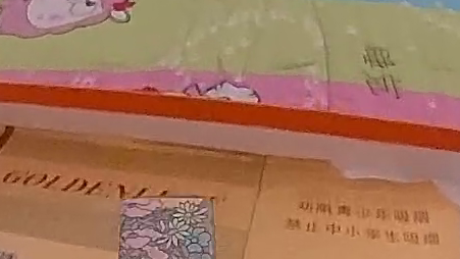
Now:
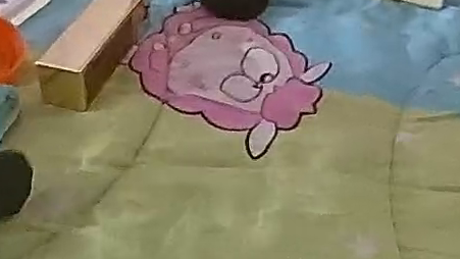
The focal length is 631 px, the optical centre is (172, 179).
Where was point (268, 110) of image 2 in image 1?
out of view
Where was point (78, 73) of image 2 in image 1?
out of view
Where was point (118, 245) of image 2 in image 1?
out of view
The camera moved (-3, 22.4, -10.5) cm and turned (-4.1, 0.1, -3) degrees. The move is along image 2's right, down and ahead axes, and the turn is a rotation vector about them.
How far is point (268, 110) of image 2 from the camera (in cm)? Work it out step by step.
Same point in image 1: out of view, so can't triangulate
Depth ≈ 21.7 cm
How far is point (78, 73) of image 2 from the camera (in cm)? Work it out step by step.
Same point in image 1: out of view, so can't triangulate
Depth ≈ 21.0 cm
